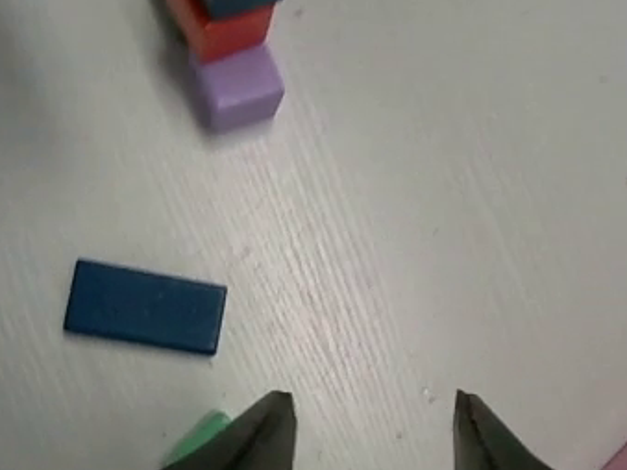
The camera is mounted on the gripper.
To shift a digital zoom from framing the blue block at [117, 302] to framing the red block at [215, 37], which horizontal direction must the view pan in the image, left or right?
right
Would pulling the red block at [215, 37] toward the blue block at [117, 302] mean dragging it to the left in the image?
yes
